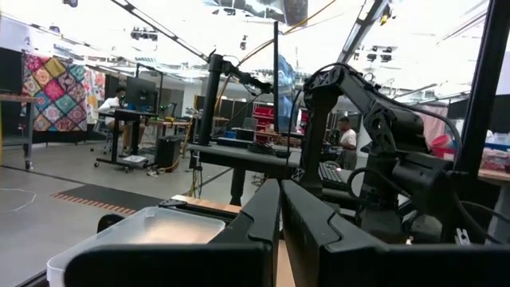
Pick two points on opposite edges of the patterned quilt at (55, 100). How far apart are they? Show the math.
Real span ≈ 136.5 cm
Endpoints: (55, 58), (55, 131)
Span in the image = 131 - 58 = 73 px
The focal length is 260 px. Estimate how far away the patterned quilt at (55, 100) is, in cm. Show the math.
Depth = focal length * real span / span in the image = 260 * 136.5 / 73 = 486.2 cm
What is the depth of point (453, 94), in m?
4.25
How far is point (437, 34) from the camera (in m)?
4.04
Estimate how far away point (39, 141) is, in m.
4.73
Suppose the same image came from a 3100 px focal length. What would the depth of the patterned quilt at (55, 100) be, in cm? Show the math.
Depth = focal length * real span / span in the image = 3100 * 136.5 / 73 = 5796.6 cm
